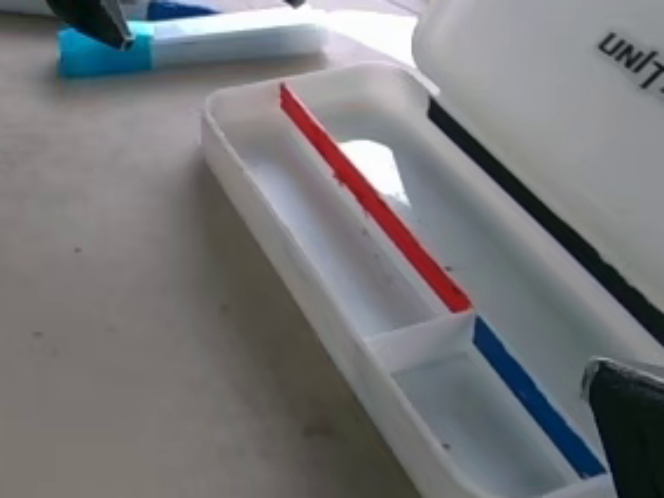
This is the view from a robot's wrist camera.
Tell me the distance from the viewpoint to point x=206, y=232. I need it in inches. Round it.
12 inches
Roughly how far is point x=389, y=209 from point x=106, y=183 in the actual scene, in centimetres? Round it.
10 centimetres
